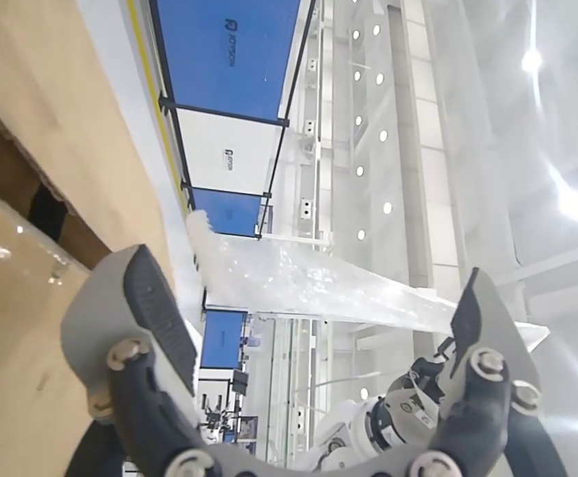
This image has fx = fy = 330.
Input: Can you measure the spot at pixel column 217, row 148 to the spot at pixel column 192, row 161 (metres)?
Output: 0.44 m
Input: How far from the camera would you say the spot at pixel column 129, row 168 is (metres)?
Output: 0.24 m
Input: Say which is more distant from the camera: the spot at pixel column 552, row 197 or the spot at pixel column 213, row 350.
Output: the spot at pixel column 213, row 350
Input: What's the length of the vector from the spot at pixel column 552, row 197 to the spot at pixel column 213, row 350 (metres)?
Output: 7.02 m
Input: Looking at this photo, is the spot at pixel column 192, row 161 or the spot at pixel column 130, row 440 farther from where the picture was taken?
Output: the spot at pixel column 192, row 161
